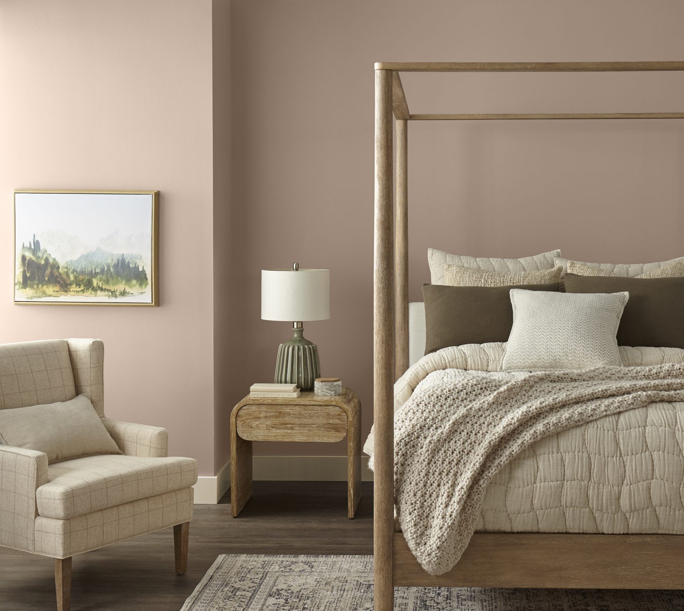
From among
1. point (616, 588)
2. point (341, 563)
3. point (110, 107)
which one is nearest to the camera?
point (616, 588)

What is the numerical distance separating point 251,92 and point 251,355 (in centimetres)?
153

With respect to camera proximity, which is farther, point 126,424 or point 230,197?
point 230,197

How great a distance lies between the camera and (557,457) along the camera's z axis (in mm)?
2096

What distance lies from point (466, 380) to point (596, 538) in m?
0.60

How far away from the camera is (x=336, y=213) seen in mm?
4152

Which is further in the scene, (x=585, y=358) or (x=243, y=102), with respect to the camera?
(x=243, y=102)

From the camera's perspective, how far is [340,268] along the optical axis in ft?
13.6

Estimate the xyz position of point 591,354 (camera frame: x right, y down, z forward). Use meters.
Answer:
(1.04, 0.20, 2.98)

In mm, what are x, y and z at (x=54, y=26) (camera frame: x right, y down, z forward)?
(-1497, -1458, 3732)

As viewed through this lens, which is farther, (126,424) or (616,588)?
(126,424)

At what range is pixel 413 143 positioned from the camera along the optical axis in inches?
162

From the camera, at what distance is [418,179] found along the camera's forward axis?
412 cm

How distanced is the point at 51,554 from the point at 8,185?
6.97 ft

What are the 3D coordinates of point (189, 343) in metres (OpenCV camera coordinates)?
(-0.80, 0.20, 3.77)

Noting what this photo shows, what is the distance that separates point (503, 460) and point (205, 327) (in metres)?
2.09

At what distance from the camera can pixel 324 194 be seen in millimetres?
4148

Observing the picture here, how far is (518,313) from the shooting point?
127 inches

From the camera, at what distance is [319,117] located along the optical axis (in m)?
4.13

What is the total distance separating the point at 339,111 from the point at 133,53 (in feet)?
3.80

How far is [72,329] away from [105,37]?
154 cm

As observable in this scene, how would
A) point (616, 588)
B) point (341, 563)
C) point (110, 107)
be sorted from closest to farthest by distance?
point (616, 588), point (341, 563), point (110, 107)

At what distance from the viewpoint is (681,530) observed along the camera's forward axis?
81.5 inches
